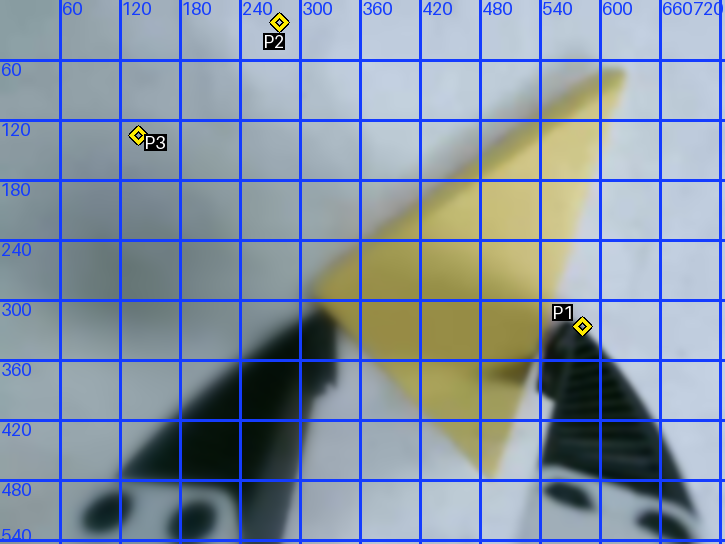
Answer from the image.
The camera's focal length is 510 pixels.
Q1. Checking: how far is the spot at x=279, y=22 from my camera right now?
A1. About 3.6 in

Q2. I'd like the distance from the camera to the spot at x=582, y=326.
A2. About 4.5 in

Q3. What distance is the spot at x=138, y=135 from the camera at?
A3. About 4.0 in

